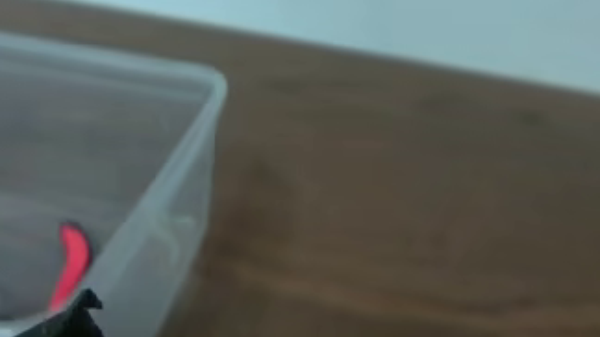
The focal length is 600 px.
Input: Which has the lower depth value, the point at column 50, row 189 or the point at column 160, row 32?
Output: point at column 50, row 189
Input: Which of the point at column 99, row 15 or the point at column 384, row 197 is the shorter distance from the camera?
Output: point at column 384, row 197
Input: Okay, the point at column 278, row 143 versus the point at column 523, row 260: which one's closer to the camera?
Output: point at column 523, row 260
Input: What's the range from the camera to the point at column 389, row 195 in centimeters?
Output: 41.7
